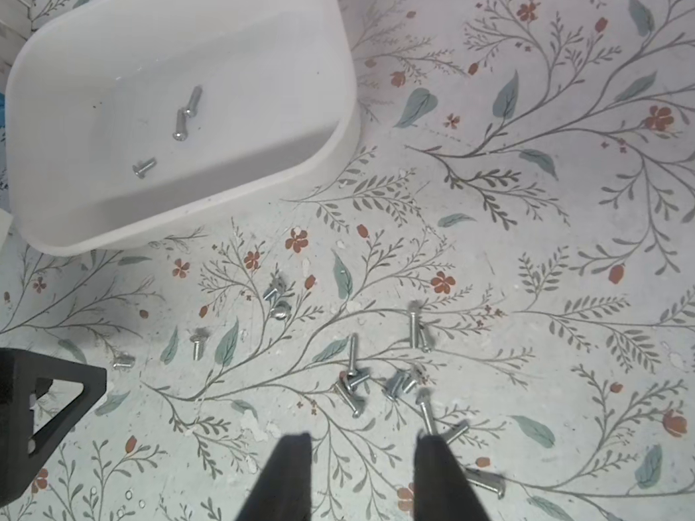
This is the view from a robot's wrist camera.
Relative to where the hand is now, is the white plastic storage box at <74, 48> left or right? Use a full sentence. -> From the hand's current position, the white plastic storage box at <74, 48> is to the left.
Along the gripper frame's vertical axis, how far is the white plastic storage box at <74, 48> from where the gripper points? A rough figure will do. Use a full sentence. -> For the arm to point straight at the white plastic storage box at <74, 48>, its up/down shift in the gripper frame is 0.04 m up.
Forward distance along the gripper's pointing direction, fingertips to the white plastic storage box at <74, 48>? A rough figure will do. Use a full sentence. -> The forward distance from the fingertips along the tool axis to the white plastic storage box at <74, 48> is 0.28 m.
